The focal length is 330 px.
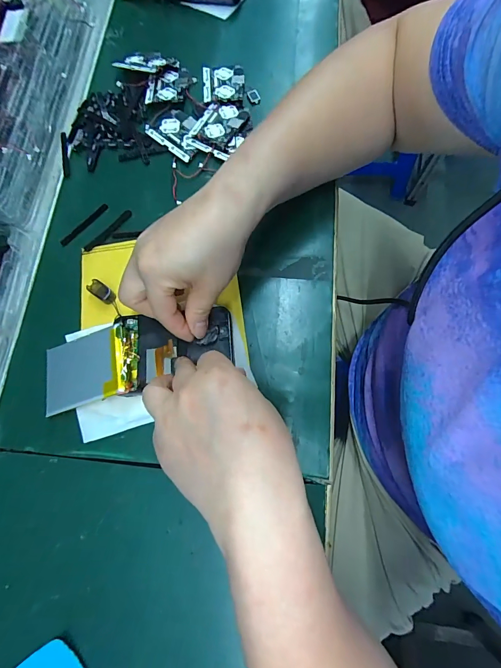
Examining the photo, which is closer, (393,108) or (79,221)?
(393,108)

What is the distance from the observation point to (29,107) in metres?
0.344

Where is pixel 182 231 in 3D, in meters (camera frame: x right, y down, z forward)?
(-0.048, -0.071, 0.231)

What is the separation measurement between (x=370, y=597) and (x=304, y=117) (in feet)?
1.695

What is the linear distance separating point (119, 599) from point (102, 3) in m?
0.695

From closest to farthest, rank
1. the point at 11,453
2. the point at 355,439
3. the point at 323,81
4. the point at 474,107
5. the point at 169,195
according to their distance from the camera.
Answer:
1. the point at 474,107
2. the point at 323,81
3. the point at 11,453
4. the point at 169,195
5. the point at 355,439

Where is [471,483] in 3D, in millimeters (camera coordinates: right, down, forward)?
(136, 92, 204)

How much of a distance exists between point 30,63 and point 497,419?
1.740 ft

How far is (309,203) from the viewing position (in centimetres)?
32.7

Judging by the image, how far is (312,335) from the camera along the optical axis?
0.987 feet

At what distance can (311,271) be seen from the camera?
320mm

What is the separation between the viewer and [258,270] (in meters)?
0.324

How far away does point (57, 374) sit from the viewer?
11.72 inches

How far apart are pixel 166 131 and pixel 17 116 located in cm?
14.5

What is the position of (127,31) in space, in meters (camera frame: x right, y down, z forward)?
(-0.160, -0.396, 0.433)

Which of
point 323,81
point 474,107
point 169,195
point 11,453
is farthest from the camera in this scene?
point 169,195

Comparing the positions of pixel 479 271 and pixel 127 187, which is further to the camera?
pixel 127 187

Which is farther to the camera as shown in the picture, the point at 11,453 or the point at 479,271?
the point at 11,453

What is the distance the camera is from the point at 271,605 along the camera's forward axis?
0.549 feet

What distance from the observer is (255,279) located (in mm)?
321

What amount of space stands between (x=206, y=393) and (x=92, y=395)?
0.132m

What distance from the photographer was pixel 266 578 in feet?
0.552

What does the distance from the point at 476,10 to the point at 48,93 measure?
0.402 metres
